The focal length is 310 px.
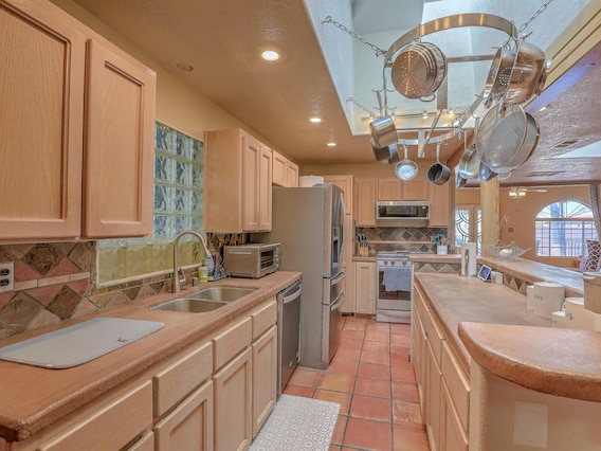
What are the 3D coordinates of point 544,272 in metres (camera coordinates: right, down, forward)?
(1.56, 0.30, 2.00)

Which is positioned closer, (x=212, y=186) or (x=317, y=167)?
(x=212, y=186)

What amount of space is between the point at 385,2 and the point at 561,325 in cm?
393

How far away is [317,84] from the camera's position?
2297 mm

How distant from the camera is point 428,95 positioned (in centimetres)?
140

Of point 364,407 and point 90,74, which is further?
point 364,407

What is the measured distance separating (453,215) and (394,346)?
2.26 metres

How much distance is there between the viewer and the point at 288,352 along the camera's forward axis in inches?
105

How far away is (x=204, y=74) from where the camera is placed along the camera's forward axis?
7.17 ft

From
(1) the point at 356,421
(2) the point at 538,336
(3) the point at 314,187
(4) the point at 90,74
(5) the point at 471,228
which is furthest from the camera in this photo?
(5) the point at 471,228

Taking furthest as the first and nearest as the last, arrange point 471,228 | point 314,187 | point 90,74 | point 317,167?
point 471,228, point 317,167, point 314,187, point 90,74

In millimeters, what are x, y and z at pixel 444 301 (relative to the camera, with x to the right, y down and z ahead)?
(845, 442, 1831)

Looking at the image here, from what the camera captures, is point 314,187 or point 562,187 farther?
point 562,187

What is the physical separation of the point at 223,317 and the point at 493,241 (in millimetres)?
2959

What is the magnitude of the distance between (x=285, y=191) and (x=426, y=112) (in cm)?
174

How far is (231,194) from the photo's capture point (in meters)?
2.51

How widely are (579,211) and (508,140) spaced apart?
416 inches

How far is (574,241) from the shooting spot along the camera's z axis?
9288 mm

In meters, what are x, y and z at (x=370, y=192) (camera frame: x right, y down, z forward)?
(1.10, -0.52, 4.88)

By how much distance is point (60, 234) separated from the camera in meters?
1.12

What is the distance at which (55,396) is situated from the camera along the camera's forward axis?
809 mm

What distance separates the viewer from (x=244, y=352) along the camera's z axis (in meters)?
1.79

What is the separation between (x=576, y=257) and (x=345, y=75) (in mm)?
10240
